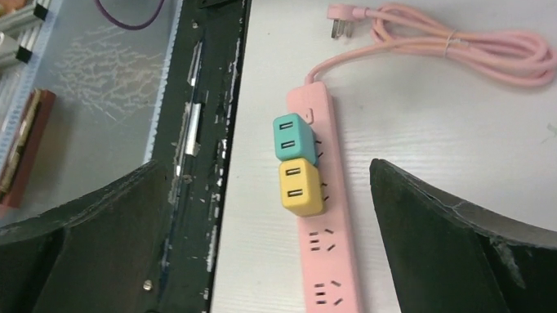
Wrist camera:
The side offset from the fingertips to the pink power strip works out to 2.0 inches to the right.
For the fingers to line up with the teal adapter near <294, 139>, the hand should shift 0.9 inches to the right.
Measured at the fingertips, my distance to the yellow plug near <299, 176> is 5.6 inches.
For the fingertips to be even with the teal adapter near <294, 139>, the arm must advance 3.9 inches.
